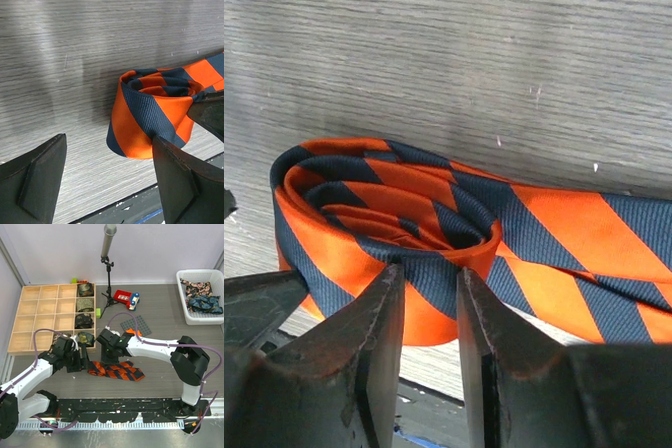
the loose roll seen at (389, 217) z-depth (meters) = 0.16
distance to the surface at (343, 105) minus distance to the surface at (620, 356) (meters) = 0.14
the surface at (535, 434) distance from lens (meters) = 0.05
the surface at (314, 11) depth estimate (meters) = 0.16
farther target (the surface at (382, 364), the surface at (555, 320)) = surface at (555, 320)
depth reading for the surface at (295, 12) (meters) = 0.16
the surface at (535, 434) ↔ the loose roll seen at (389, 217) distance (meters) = 0.12
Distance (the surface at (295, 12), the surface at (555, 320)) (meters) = 0.16
